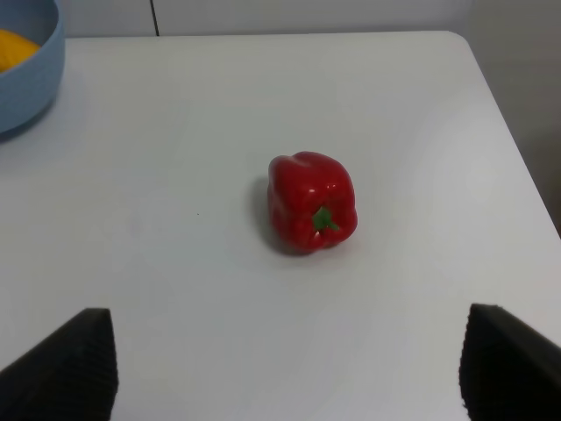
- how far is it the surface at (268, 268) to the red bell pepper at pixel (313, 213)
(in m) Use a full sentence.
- In the real scene, the surface at (268, 268) and the red bell pepper at pixel (313, 213) are separated by 0.063 m, point to point.
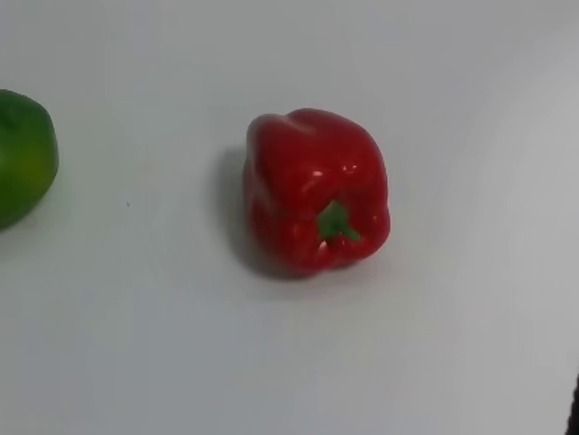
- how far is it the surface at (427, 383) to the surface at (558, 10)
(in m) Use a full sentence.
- In the real scene, the surface at (427, 383) and the surface at (558, 10) are separated by 0.318 m, point to point.
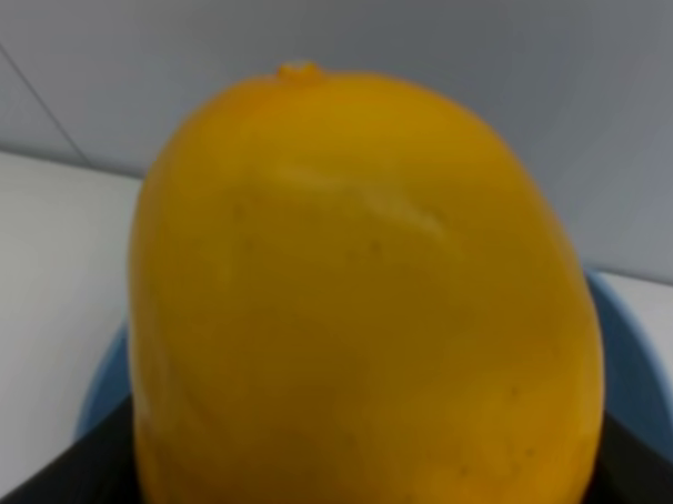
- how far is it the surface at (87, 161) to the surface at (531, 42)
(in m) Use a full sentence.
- In the real scene, the surface at (87, 161) and the surface at (531, 42) are separated by 0.264 m, point to point.
